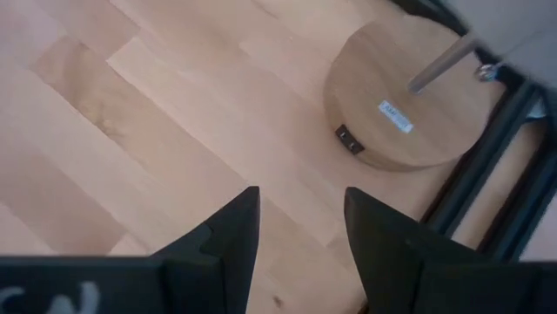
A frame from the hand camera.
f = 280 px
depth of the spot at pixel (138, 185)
Around 241 mm
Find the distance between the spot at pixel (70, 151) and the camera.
Around 242 mm
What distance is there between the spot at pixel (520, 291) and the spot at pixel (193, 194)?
Around 231 mm
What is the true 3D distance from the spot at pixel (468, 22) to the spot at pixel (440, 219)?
Around 189 mm
